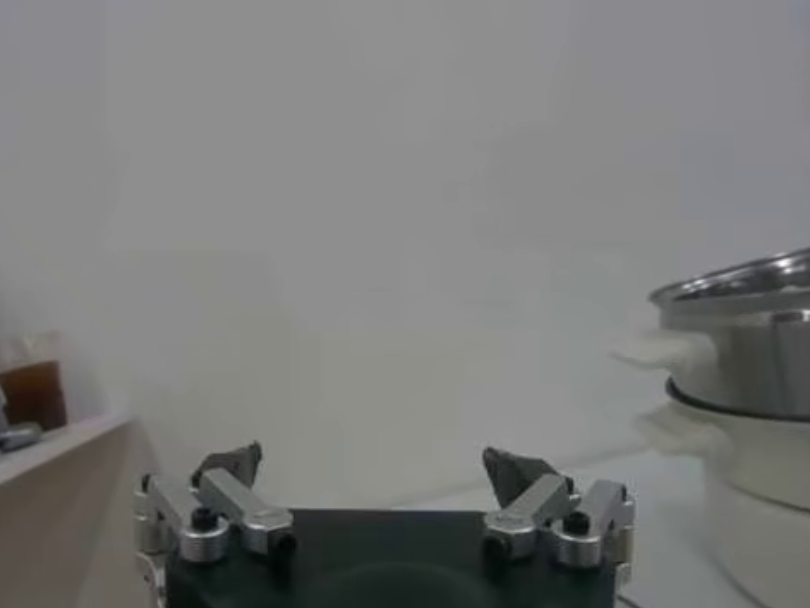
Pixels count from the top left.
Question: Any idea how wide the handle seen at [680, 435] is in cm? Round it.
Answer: Width-wise, the handle seen at [680, 435] comes in at 3 cm.

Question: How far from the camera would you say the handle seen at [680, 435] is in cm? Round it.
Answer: The handle seen at [680, 435] has a depth from the camera of 38 cm.

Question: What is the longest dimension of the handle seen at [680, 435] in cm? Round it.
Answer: The true length of the handle seen at [680, 435], not its pixel size, is 6 cm.

